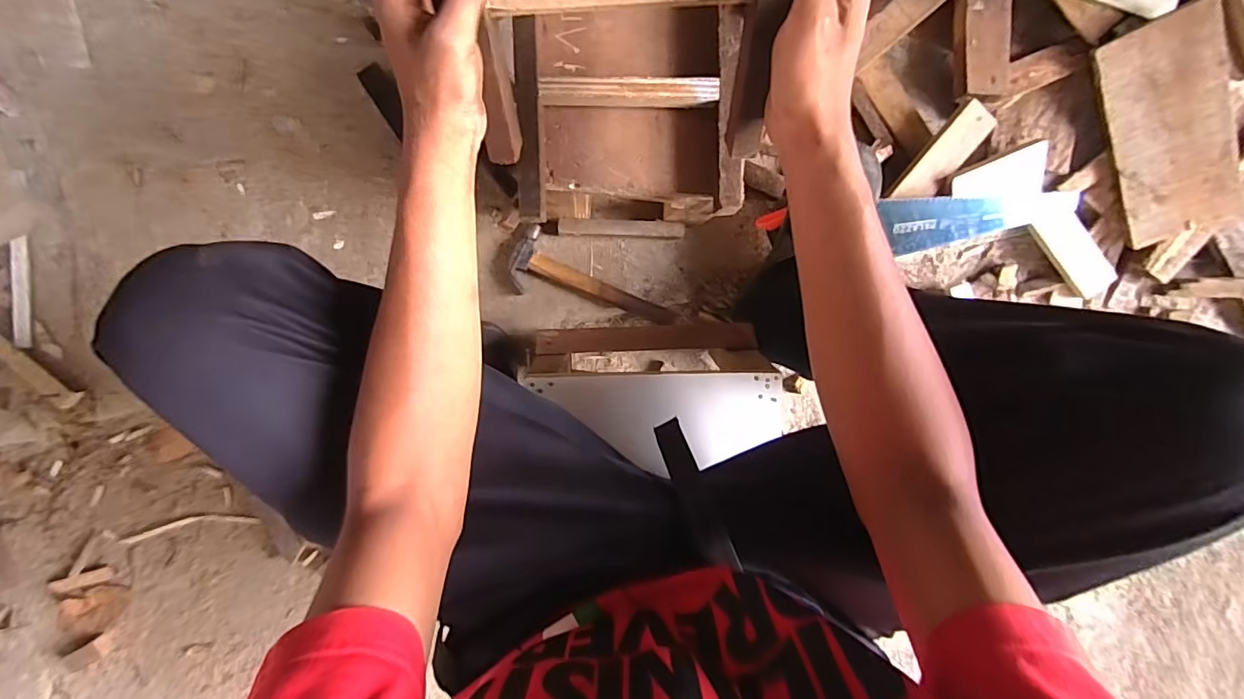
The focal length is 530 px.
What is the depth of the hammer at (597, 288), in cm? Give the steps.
Edges: (517, 225), (668, 324)
Physical span parallel to the image plane: about 25.3 cm
Span in pixels = sqrt((668 - 517)^2 + (324 - 225)^2) = 181 px
Depth = focal length * physical span / span in pixels = 530 * 25.3 / 181 = 74.1 cm
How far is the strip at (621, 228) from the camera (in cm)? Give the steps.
Edges: (556, 226), (685, 230)
Physical span parallel to the image plane: about 17.3 cm
Span in pixels = sqrt((685 - 556)^2 + (230 - 226)^2) = 129 px
Depth = focal length * physical span / span in pixels = 530 * 17.3 / 129 = 71.1 cm
